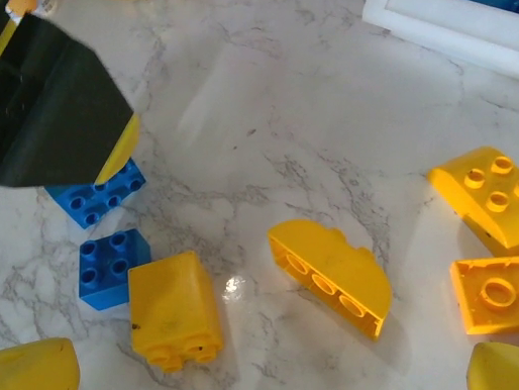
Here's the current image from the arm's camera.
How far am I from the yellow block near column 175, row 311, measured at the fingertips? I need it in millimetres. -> 86 mm.
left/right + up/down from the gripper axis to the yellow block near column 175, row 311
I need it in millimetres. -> 42 mm left, 38 mm down.
